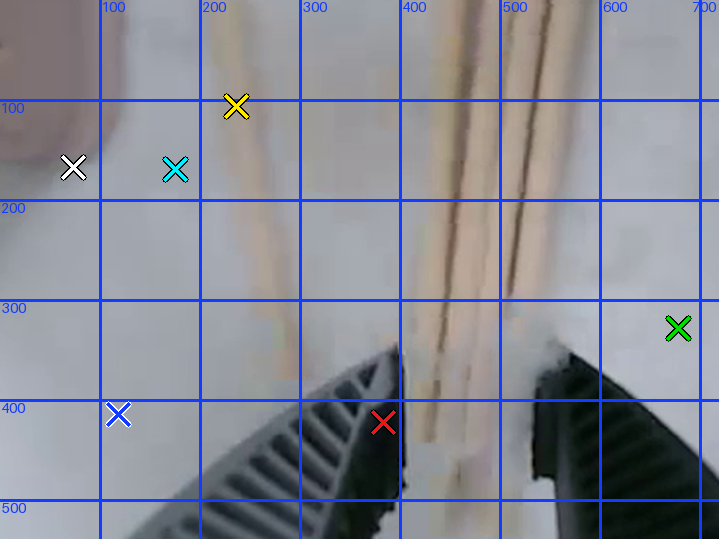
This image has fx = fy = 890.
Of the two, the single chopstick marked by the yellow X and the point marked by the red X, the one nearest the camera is the point marked by the red X.
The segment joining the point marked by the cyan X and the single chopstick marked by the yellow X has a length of 1.9 centimeters.
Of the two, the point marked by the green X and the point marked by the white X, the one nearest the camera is the point marked by the green X.
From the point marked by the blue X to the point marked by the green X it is 12.2 centimeters.
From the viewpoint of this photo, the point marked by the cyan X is 18.1 centimeters away.
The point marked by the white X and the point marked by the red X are 9.8 centimeters apart.
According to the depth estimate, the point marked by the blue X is 20.6 centimeters from the camera.
